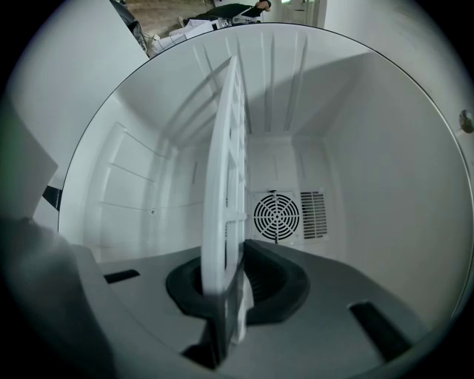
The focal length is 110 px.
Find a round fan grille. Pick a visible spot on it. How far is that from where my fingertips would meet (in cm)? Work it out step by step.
Where the fingertips would meet: at (232, 239), depth ≈ 10.7 cm
Round fan grille: at (275, 215), depth ≈ 19.1 cm
Ahead = object depth - fingertip depth = 19.1 - 10.7 = 8.4 cm
Right of the fingertips ≈ 7.2 cm
Down from the fingertips ≈ -0.3 cm
Straight-line distance = √(ahead² + right² + down²) = √(8.4² + 7.2² + (-0.3)²) = 11.1 cm
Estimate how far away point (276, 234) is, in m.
0.18
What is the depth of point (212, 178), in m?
0.06
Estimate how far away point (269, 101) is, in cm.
15.2
